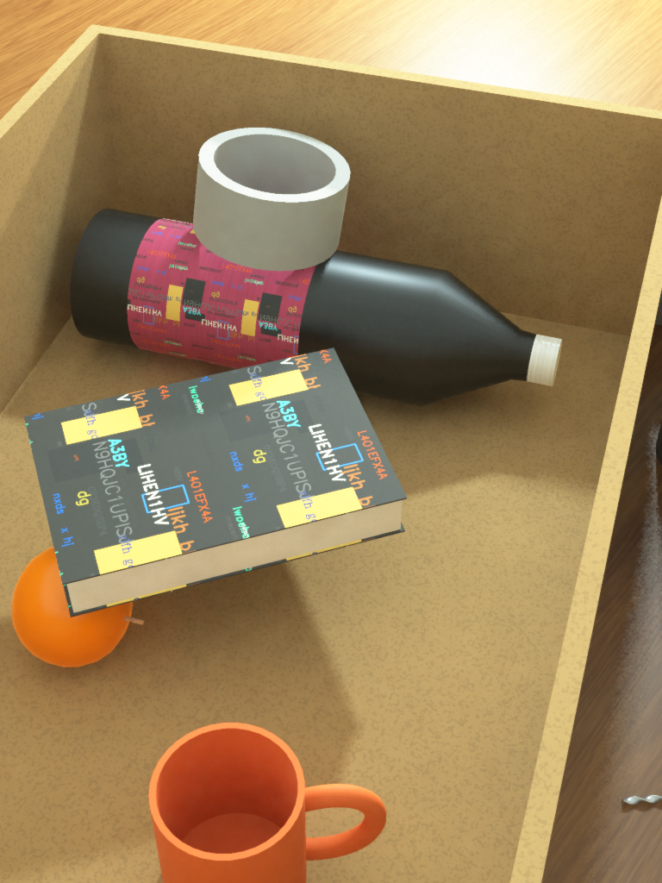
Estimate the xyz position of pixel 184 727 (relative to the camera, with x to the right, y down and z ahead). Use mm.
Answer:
(-75, 147, 670)

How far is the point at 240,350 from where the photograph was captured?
2.707 feet

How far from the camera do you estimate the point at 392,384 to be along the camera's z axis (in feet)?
2.645

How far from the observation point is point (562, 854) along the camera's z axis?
623 millimetres

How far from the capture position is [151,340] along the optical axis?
0.844 meters

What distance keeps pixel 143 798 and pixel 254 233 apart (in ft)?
1.098

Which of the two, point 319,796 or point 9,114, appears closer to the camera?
point 319,796

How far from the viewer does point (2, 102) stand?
113.4 centimetres

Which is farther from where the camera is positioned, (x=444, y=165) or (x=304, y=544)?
(x=444, y=165)

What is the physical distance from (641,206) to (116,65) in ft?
1.185

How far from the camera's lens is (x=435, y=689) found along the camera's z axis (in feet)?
2.257

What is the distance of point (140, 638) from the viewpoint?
2.334ft

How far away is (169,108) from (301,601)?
0.366 m

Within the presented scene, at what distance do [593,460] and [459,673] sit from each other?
18.9cm

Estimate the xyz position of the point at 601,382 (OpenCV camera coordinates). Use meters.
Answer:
(0.180, -0.039, 0.866)

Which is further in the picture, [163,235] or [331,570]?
[163,235]

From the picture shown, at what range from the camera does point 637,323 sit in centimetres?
64.5
